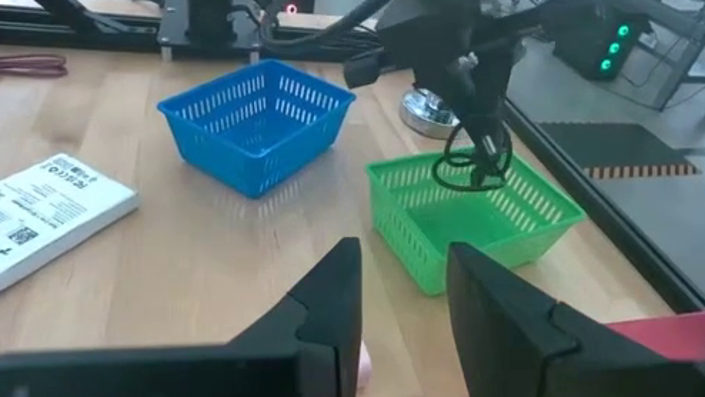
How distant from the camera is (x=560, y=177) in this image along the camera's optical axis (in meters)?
0.502

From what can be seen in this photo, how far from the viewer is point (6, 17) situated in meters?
0.563

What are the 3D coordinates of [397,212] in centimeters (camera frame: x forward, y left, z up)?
(34.1, -3.4, -1.0)

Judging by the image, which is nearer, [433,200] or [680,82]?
[433,200]

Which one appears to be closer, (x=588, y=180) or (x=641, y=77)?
(x=588, y=180)

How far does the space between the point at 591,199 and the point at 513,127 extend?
0.154m

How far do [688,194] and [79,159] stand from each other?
106.67 inches

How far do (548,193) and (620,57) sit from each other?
3.509 m

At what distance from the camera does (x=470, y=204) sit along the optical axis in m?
0.444

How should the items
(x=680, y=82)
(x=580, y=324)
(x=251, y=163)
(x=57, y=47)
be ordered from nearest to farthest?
(x=580, y=324)
(x=251, y=163)
(x=57, y=47)
(x=680, y=82)

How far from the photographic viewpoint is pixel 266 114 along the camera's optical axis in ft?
1.670

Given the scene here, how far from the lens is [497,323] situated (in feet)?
0.244

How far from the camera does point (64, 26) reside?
0.567 metres

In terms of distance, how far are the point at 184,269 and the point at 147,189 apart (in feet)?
0.324

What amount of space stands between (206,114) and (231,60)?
0.196 meters

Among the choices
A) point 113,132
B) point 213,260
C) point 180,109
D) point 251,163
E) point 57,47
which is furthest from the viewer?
point 57,47

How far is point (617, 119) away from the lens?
111.31 inches

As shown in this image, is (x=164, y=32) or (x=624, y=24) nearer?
(x=164, y=32)

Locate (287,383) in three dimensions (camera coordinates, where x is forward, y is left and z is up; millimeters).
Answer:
(37, 5, -15)

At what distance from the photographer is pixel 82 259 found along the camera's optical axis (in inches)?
13.05

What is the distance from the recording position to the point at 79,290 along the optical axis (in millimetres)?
312

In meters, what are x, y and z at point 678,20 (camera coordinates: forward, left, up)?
(2.928, -2.173, 1.183)

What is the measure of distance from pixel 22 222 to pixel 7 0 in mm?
430
